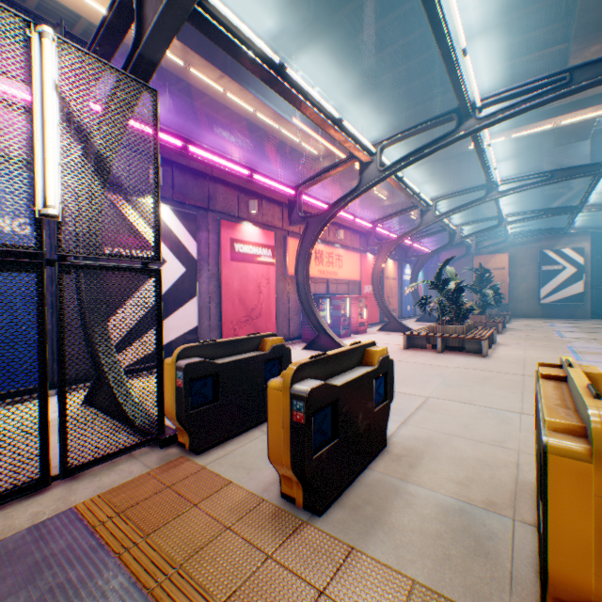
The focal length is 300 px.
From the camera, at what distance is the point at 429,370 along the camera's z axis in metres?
8.12

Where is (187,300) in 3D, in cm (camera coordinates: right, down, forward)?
(-333, -1, 884)

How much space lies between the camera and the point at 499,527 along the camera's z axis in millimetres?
2621

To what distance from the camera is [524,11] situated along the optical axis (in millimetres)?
14109

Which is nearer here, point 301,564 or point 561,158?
point 301,564

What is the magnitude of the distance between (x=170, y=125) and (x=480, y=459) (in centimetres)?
1036

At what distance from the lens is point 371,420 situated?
368 centimetres

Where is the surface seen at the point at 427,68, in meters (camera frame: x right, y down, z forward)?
(7.63, -14.04, 18.16)

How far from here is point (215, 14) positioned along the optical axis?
16.4ft

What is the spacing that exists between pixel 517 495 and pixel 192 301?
27.1 feet

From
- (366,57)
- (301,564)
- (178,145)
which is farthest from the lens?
(366,57)

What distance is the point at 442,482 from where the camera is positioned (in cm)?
326

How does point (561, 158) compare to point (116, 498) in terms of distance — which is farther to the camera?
point (561, 158)

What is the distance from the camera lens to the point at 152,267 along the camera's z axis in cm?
426

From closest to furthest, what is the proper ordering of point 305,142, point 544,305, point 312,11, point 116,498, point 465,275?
point 116,498, point 312,11, point 305,142, point 544,305, point 465,275

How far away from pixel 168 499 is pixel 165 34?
5757 mm

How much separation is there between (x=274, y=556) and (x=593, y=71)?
1062 cm

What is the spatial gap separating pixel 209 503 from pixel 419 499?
2.09 meters

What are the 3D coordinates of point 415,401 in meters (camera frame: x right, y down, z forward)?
(2.19, 1.92, 5.76)

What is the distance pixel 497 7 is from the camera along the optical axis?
1436cm

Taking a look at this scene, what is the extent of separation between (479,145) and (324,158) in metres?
18.2

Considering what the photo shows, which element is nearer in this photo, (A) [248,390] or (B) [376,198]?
(A) [248,390]

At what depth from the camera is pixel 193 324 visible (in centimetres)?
899
